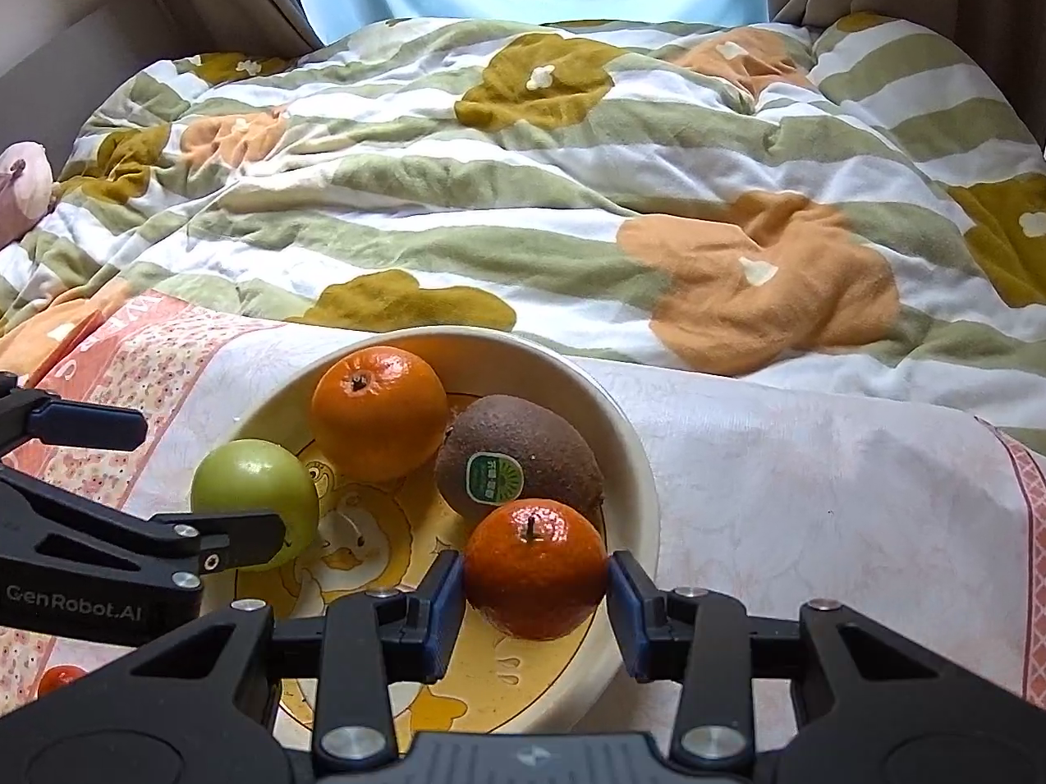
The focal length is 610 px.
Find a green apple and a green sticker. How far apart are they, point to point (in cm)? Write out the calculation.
Green apple: at (241, 476), depth ≈ 21.8 cm
Green sticker: at (492, 473), depth ≈ 21.0 cm
Difference in the image plane ≈ 9.8 cm
Depth difference = 21.8 − 21.0 = 0.8 cm
Distance = √(difference in the image plane² + depth difference²) = √(9.8² + 0.8²) = 9.8 cm
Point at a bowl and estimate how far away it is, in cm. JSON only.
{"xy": [383, 532], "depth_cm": 24.7}
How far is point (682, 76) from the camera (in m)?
0.685
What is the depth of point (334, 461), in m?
0.249
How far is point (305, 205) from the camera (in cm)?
77.6
